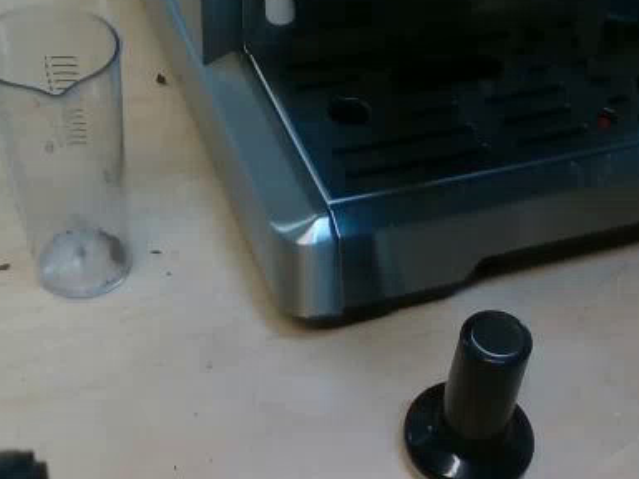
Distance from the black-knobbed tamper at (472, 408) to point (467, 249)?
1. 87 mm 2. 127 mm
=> 1
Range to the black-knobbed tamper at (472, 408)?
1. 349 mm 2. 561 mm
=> 1
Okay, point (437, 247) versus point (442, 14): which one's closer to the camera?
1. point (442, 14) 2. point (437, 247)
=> 2
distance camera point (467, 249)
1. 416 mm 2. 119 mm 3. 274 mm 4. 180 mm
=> 1
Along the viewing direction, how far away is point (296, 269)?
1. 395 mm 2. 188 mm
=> 1
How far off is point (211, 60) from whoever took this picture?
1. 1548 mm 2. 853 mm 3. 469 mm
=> 3
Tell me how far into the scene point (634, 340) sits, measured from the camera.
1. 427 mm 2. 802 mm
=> 1
